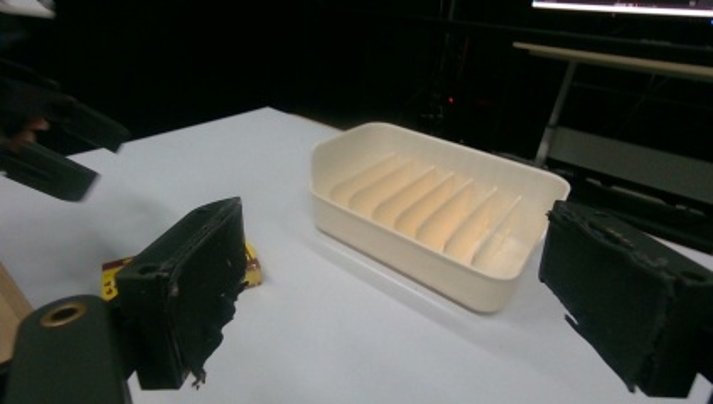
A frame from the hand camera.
Find the depth of the spot at pixel (310, 334).
[a] 5 in [b] 11 in [c] 7 in [d] 3 in
b

Could you estimate how far the spot at pixel (24, 96) is from the camera?
[a] 10 in [b] 15 in
a

How do the spot at pixel (461, 249) and the spot at pixel (180, 344) compare, which is closer to the camera?
[a] the spot at pixel (461, 249) [b] the spot at pixel (180, 344)
b

Depth reading at the spot at pixel (169, 110)?
[a] 45 in [b] 28 in
a

